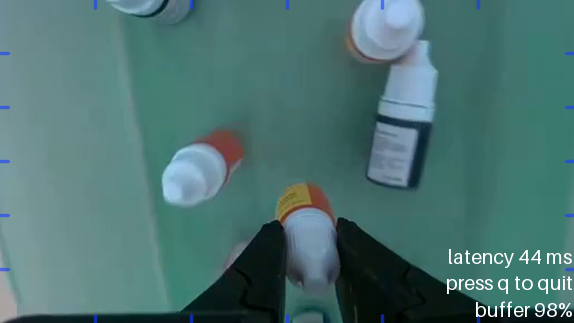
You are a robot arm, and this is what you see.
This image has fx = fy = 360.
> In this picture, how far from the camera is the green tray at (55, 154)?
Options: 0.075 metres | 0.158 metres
0.158 metres
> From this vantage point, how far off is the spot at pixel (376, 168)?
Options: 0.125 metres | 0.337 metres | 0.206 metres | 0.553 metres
0.125 metres
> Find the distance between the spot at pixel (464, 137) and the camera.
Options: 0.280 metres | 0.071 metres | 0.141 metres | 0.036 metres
0.141 metres
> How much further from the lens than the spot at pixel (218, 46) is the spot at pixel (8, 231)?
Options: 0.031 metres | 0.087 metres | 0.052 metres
0.031 metres
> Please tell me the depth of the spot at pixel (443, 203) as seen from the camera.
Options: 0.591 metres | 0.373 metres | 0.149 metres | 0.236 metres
0.149 metres
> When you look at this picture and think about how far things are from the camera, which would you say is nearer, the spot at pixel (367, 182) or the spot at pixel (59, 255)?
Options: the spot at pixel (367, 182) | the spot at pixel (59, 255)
the spot at pixel (367, 182)
